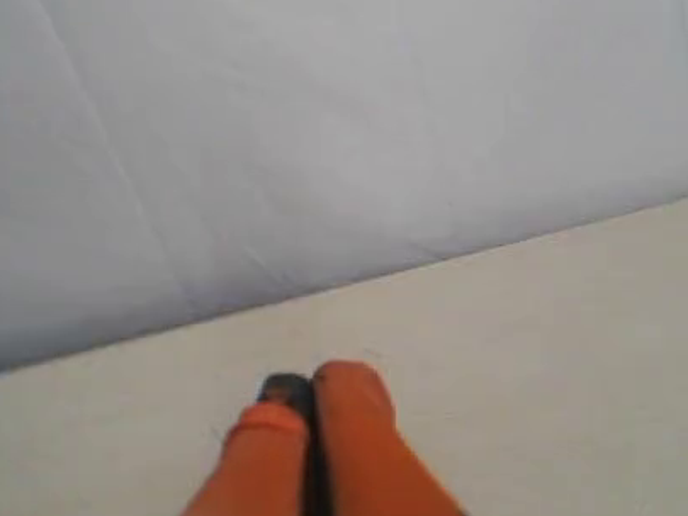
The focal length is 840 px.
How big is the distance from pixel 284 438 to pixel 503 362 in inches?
20.56

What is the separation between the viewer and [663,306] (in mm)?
612

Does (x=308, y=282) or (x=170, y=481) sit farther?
(x=308, y=282)

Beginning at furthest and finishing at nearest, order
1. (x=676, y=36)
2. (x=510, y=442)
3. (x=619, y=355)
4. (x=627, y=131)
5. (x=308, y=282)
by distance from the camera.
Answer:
(x=308, y=282) → (x=627, y=131) → (x=676, y=36) → (x=619, y=355) → (x=510, y=442)

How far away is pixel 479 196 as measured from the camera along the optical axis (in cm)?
70.9

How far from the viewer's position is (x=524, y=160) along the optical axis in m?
0.691

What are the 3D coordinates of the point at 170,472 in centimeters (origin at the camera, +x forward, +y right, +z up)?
(58.4, -12.0, -14.8)

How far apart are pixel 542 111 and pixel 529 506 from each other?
0.309m

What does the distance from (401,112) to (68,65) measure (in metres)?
0.251

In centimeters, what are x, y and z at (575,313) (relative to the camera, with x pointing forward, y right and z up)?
(62.7, 16.9, -4.0)

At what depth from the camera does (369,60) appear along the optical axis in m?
0.617

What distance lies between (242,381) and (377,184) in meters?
0.192

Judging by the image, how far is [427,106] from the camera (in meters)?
0.648

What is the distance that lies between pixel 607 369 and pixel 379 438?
51.5 centimetres

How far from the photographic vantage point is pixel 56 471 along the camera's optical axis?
607mm

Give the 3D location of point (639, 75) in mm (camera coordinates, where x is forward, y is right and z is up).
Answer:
(656, 228, 142)

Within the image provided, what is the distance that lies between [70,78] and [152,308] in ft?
0.744

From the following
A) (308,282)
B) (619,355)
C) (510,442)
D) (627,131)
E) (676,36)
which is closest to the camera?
(510,442)

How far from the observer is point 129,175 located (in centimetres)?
65.0

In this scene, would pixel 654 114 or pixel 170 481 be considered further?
pixel 654 114

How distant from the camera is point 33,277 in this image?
701 millimetres

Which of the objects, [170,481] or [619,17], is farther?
[619,17]

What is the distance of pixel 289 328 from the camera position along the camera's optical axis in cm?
67.9
